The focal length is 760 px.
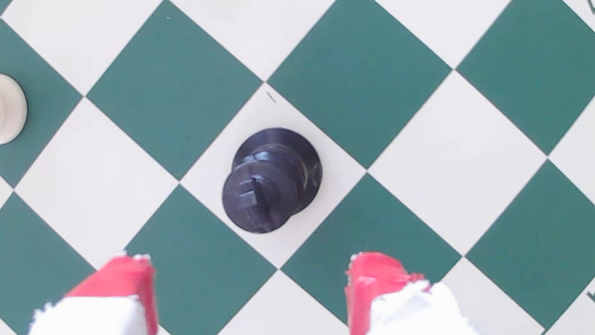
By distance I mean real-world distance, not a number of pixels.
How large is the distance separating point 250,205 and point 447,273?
0.263ft

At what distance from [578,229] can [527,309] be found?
0.03 m

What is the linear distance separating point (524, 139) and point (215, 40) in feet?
0.30

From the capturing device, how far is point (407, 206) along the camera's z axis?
0.21 metres

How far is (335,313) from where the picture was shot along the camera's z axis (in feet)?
0.70

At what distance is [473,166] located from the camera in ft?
0.68

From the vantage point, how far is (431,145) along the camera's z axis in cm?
20.8

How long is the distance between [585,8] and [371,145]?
2.94 inches

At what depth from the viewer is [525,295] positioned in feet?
0.69

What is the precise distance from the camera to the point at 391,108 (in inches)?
8.15

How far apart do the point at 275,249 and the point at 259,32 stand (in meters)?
0.06

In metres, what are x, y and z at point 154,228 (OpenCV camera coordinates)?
(-0.041, 0.018, 0.214)

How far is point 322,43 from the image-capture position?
20.6cm

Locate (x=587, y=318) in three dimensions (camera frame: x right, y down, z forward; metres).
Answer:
(0.089, 0.047, 0.212)

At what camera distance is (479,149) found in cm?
20.7

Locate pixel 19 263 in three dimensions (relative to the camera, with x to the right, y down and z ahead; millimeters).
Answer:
(-84, 30, 217)

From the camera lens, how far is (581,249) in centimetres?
20.9

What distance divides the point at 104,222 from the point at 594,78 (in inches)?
5.84
